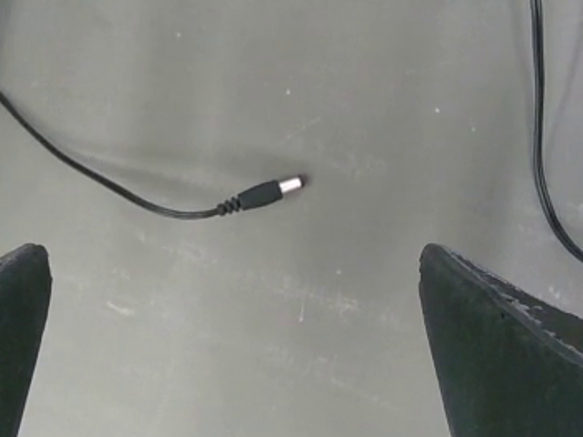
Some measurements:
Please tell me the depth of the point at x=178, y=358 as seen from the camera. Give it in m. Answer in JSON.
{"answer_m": 0.280}

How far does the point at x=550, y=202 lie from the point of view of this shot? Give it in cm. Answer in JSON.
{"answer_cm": 23.2}

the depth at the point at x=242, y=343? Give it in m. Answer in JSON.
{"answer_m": 0.271}

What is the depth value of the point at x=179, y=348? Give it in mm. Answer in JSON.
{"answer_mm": 280}

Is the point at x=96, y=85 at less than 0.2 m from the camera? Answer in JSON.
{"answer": false}

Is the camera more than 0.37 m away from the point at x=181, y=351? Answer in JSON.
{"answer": false}

